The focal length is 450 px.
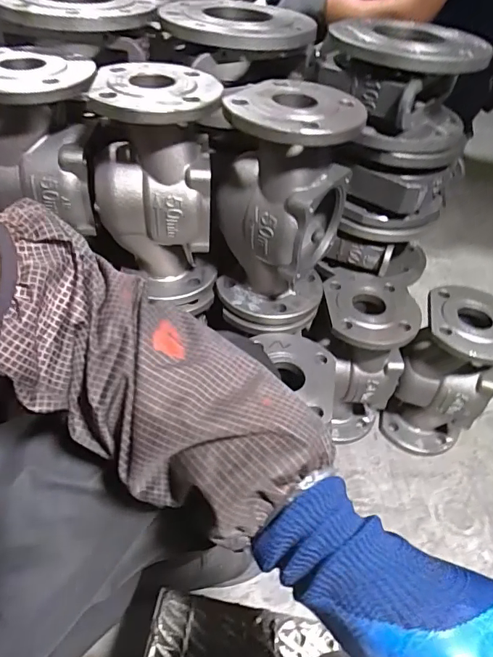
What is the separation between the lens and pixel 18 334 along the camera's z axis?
0.21 m

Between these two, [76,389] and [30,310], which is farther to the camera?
[76,389]

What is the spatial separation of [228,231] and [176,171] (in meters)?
0.10

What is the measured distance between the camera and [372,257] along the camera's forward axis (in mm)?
735

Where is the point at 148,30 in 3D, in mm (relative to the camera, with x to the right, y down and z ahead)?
(-132, -401, 610)

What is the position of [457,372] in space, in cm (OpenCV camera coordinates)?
(33.2, 6.9, 71.3)

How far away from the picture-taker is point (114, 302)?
25.0 cm

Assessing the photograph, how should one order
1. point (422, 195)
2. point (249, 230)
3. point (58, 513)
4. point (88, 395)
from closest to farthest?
point (88, 395) < point (58, 513) < point (249, 230) < point (422, 195)

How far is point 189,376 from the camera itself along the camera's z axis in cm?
23.5

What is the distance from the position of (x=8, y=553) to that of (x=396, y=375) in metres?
0.59

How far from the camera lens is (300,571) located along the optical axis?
20.7 centimetres

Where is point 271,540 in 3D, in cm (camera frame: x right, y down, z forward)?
(1.2, 9.9, 21.1)

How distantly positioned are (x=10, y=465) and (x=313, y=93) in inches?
18.76

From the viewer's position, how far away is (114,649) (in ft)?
1.92

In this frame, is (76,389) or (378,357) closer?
(76,389)

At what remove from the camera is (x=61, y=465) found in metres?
0.29

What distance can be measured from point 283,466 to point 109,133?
0.50 m

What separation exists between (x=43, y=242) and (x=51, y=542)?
186 millimetres

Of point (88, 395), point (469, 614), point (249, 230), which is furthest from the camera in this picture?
point (249, 230)

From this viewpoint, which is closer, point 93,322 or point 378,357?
point 93,322

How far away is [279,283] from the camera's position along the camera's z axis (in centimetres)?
64.4

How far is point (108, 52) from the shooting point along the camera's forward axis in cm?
60.6

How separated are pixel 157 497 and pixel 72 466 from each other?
73 millimetres
